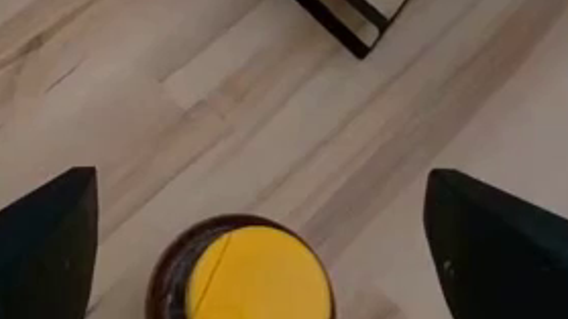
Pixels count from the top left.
Q: I'd like the distance from the camera to the amber yellow-capped bottle at (241, 313).
A: 217mm
Q: Distance, the spot at pixel (481, 141) to the amber yellow-capped bottle at (241, 313)?
A: 250mm
Q: Estimate the distance from the camera to the spot at pixel (206, 1).
A: 405mm
Q: What is the distance between the camera and the spot at pixel (564, 100)?
A: 443mm
Q: What's the camera's distance to the spot at pixel (334, 11)?
A: 408mm
Q: What's the range from the camera to the spot at pixel (70, 3)?
A: 382mm
Q: The spot at pixel (206, 1) from the spot at pixel (562, 114), distance?
A: 238mm
Q: The spot at pixel (485, 84) — depth?
A: 433mm
